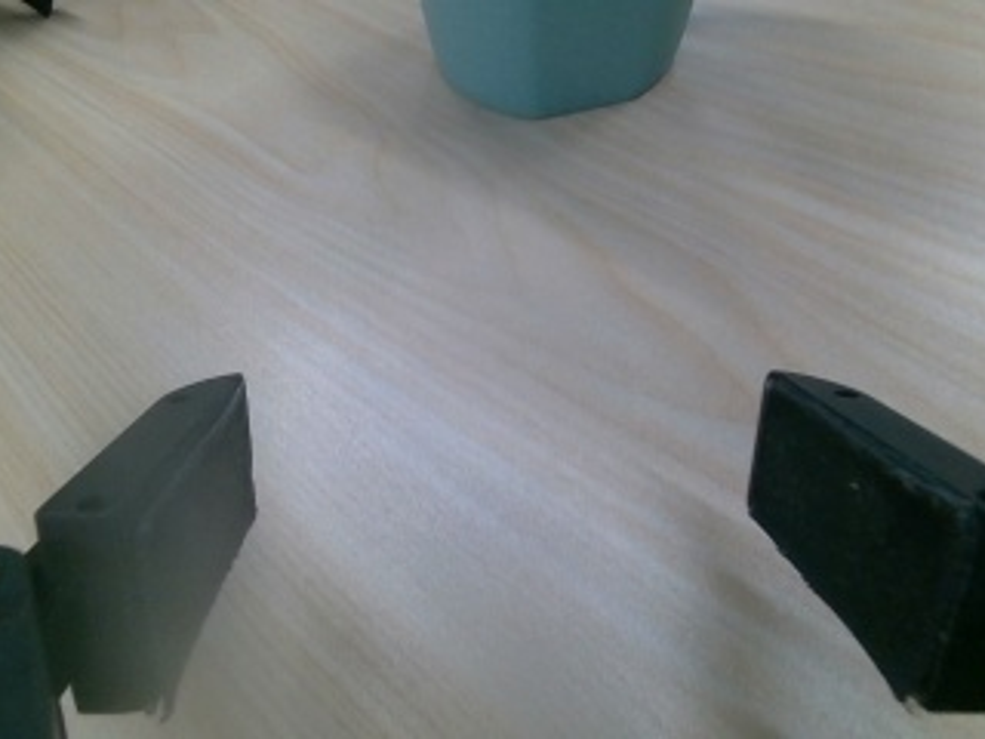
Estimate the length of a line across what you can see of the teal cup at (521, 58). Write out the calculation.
Real size ≈ 6.3 cm
Opposite edges: (438, 58), (672, 58)
Apparent size = 672 - 438 = 234 px
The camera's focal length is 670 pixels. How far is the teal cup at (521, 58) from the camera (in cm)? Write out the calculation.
Depth = focal length · real size / apparent size = 670 · 6.3 / 234 = 18.0 cm
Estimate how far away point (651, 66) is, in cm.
17.7
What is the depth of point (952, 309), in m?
0.138
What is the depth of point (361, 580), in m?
0.123
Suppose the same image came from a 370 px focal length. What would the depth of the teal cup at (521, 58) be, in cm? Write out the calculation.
Depth = focal length · real size / apparent size = 370 · 6.3 / 234 = 10.0 cm
